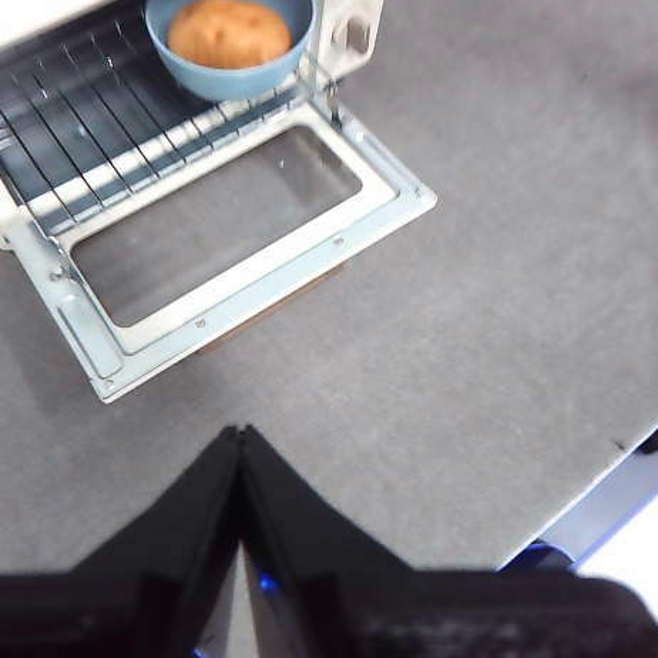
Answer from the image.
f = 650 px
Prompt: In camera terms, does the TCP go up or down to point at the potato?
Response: up

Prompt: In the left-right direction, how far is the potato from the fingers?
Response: 12 millimetres left

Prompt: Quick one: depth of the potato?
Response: 466 millimetres

